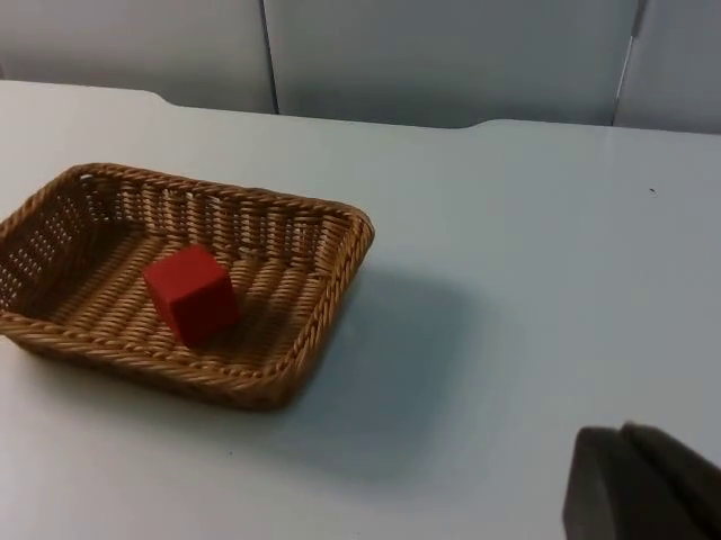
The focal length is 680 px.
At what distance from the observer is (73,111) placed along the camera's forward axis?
809 mm

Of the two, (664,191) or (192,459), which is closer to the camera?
(192,459)

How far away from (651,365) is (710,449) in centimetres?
7.4

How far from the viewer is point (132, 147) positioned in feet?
2.451

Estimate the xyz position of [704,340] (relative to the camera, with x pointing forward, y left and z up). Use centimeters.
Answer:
(51.9, -25.9, -3.8)

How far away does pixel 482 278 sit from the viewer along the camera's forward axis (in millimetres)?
578

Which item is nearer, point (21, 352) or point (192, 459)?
point (192, 459)

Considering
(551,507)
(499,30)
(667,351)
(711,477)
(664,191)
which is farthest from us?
(499,30)

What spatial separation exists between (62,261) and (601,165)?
0.518 m

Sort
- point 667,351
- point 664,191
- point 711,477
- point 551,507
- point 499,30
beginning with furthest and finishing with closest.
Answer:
point 499,30 > point 664,191 > point 667,351 > point 551,507 > point 711,477

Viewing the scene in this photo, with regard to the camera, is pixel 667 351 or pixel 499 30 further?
pixel 499 30

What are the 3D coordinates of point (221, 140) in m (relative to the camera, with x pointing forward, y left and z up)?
(0.755, 0.151, 0.164)

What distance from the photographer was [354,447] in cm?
46.1

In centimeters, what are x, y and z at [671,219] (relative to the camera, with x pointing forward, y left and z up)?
(62.7, -28.3, 6.3)

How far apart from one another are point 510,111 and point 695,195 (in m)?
0.252

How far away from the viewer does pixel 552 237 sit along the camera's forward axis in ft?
2.015

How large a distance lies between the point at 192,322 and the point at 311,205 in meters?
0.131

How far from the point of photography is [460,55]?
79.2 cm

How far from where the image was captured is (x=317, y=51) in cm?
83.1

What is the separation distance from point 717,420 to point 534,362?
4.86 inches

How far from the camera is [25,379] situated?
51.5cm

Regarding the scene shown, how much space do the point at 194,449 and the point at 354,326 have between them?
15.4cm

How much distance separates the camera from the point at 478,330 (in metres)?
0.535
